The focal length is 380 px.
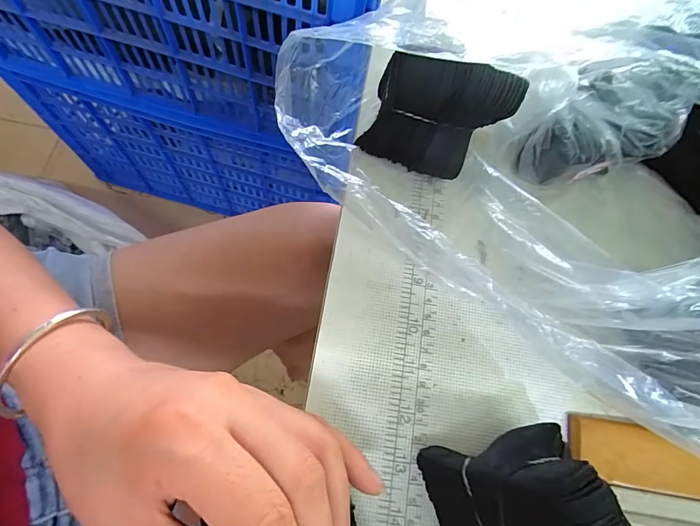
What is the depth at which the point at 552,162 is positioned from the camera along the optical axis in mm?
244

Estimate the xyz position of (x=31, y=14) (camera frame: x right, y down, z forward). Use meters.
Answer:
(-0.450, -0.351, 0.541)

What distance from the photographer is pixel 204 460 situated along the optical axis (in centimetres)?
12.2

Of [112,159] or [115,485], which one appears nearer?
[115,485]

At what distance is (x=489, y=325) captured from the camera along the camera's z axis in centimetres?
23.7

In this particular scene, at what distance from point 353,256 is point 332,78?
12.6cm

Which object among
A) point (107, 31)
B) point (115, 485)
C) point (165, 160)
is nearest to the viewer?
point (115, 485)

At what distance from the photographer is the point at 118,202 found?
3.380ft

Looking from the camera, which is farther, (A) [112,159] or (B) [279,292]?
(A) [112,159]

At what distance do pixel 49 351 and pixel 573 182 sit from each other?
0.33 meters

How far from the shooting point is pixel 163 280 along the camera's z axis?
35.0 centimetres

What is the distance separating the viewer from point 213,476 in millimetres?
121

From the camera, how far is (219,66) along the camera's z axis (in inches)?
21.44

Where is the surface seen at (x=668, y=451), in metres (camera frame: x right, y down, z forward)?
(0.175, 0.103, 0.210)

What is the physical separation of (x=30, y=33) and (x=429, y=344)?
753 millimetres

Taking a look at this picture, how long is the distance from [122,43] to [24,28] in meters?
0.16

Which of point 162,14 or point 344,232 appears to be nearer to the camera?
point 344,232

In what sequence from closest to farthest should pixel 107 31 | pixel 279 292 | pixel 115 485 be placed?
pixel 115 485 → pixel 279 292 → pixel 107 31

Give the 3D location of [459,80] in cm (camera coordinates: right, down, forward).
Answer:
(5.8, -9.6, 20.1)

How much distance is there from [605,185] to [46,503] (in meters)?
0.47

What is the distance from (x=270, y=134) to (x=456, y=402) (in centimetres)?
55.9

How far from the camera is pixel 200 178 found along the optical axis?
34.58 inches

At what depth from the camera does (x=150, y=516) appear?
0.441 feet
